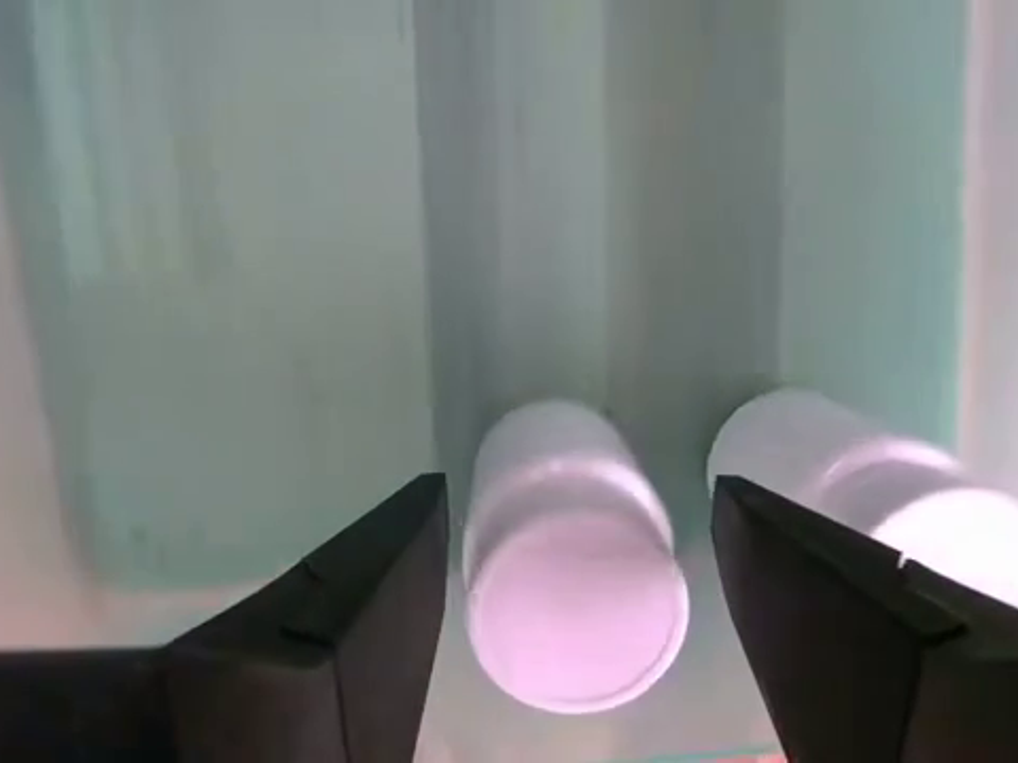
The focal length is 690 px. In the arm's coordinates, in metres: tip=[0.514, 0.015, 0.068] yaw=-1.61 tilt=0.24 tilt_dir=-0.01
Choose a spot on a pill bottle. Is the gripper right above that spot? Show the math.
Pill bottle: at (573, 554)
Where the gripper would land: (592, 496)
Gap right in the image ≈ -0.004 m
Gap up in the image ≈ -0.003 m
Image right, in the arm's axes = (cos(yaw), sin(yaw)) = (cos(-1.61), sin(-1.61)) = (-0.039, -0.999)
Image up, in the arm's axes = (-sin(yaw), cos(yaw)) = (0.999, -0.039)
Move = gap right × image right + gap up × image up = -0.004 × (-0.039, -0.999) + (-0.003) × (0.999, -0.039) = (-0.003, 0.004) m
Target = tip + move = (0.514, 0.015) + (-0.003, 0.004) = (0.511, 0.019) m
Length of the move = √((-0.003)² + 0.004²) = 0.005 m
Lined up (within 0.02 m)? 0.005 < 0.02, so yes
